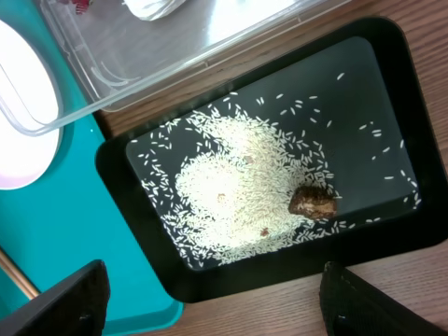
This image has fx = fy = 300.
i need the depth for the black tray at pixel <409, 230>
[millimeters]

Roughly 270 mm from the viewpoint.

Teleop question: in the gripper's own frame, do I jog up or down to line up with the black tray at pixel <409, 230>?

It's down.

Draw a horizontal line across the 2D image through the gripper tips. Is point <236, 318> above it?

No.

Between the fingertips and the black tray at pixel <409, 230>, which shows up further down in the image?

In the image, the fingertips appear further down.

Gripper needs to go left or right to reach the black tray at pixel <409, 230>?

That's right.

